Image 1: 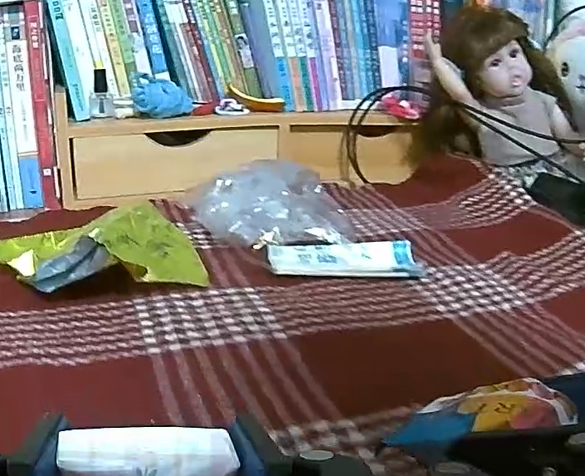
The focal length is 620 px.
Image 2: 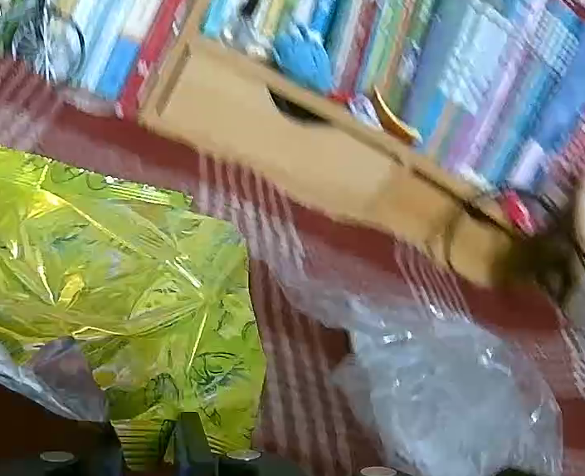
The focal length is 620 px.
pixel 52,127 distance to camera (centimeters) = 40.7
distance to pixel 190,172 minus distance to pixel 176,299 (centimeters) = 32.4
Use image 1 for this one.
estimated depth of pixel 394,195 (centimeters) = 68.3
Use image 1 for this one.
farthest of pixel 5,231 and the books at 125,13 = books at 125,13
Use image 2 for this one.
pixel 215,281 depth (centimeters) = 16.0
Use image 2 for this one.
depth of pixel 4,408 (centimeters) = 19.5
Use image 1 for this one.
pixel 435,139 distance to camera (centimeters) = 74.7
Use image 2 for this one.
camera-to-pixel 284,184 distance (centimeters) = 59.0
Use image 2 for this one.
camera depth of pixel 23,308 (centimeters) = 12.7
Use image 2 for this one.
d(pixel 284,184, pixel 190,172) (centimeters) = 13.5
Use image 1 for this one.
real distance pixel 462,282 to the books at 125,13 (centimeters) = 47.5
